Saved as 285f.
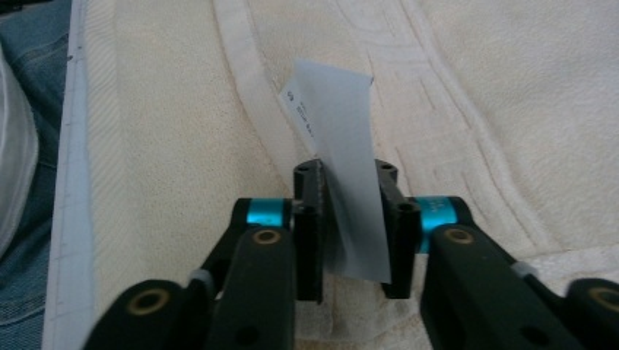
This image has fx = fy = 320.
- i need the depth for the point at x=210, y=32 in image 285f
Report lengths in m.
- 0.171 m
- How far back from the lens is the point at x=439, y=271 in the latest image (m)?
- 0.067 m
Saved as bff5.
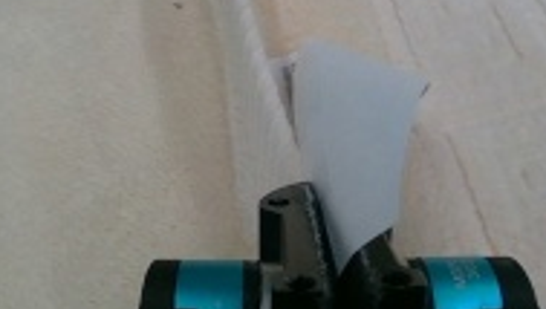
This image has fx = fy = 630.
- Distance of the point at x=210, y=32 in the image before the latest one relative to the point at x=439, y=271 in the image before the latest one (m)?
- 0.164 m
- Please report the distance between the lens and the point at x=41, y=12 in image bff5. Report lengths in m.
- 0.182 m
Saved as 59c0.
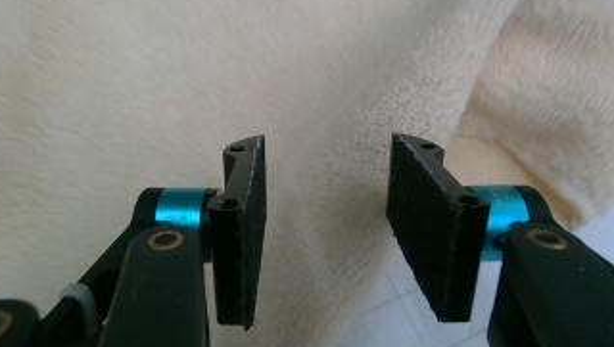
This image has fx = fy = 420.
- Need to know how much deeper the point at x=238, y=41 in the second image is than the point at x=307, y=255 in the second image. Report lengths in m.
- 0.068 m
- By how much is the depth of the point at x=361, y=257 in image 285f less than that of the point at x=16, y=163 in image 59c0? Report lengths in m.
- 0.057 m
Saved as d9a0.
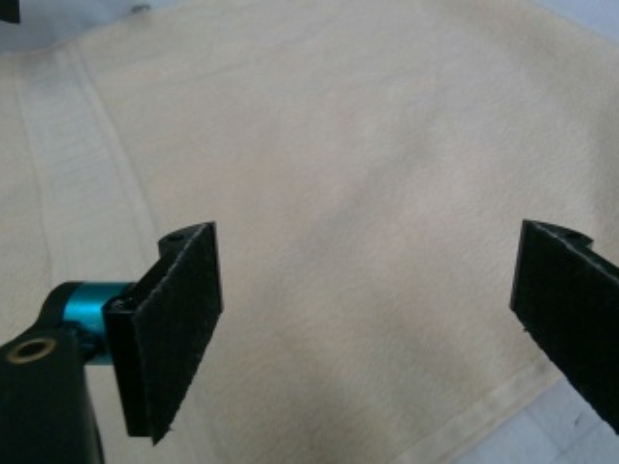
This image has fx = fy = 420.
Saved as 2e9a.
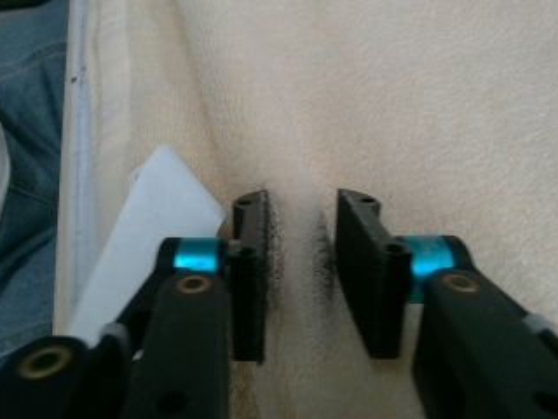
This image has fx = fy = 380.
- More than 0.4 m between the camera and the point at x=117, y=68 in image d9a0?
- no
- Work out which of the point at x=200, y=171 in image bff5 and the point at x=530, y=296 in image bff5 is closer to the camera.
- the point at x=530, y=296 in image bff5
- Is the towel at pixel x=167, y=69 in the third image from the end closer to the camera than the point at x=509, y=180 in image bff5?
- no
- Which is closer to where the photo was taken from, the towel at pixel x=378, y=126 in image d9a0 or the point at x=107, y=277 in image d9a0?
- the point at x=107, y=277 in image d9a0
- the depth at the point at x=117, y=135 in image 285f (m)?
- 0.134 m
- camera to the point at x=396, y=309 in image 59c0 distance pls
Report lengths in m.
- 0.141 m
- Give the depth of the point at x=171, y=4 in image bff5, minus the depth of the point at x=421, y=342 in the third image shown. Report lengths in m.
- 0.036 m
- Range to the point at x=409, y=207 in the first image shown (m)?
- 0.081 m
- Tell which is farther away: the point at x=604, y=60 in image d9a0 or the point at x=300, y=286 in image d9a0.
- the point at x=604, y=60 in image d9a0
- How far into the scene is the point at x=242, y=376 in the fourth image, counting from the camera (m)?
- 0.151 m
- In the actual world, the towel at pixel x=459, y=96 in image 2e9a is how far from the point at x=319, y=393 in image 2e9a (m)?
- 0.133 m
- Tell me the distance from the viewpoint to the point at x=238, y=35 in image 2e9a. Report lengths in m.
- 0.175 m
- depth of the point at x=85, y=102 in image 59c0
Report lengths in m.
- 0.164 m
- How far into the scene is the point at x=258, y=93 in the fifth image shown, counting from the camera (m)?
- 0.160 m
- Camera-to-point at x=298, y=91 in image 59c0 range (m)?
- 0.178 m
